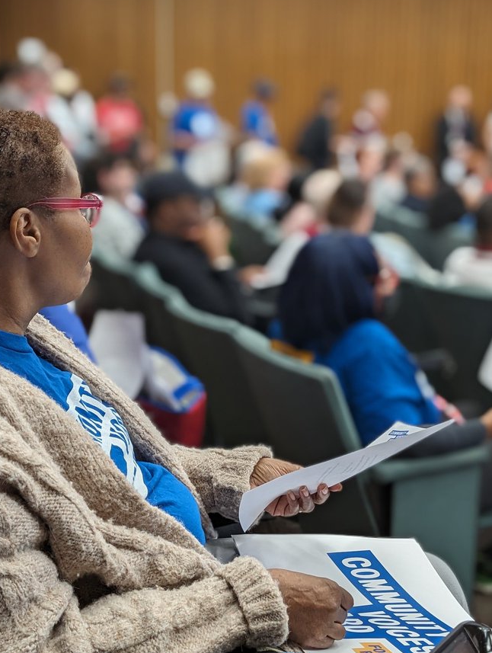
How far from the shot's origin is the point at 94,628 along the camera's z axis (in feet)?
3.27

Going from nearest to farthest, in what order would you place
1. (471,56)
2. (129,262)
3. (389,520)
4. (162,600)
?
(162,600) < (389,520) < (129,262) < (471,56)

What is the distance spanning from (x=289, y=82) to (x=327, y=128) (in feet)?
5.87

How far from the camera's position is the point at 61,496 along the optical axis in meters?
1.00

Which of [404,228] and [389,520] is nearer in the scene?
[389,520]

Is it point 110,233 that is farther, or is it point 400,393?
point 110,233

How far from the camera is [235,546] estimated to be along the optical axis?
137 centimetres

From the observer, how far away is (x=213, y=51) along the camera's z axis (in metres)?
13.3

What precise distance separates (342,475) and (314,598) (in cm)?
16

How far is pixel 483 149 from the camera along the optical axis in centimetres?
1374

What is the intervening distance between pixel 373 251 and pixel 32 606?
1.51 m

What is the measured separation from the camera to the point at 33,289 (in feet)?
3.77

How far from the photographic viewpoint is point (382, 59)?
548 inches

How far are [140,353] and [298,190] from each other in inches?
137

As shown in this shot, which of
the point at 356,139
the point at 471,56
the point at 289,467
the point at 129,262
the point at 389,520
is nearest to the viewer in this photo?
the point at 289,467

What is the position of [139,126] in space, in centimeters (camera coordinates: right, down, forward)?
(-126, -237, 1085)

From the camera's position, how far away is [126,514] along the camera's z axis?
1118 mm

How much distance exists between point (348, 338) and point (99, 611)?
51.2 inches

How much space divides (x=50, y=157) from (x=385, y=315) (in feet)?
8.37

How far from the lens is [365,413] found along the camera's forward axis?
2152 mm

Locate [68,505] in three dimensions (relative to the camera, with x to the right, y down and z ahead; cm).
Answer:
(-20, 20, 100)

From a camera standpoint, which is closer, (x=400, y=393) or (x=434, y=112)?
(x=400, y=393)

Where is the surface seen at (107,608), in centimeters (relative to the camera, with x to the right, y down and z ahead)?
(-16, 32, 103)
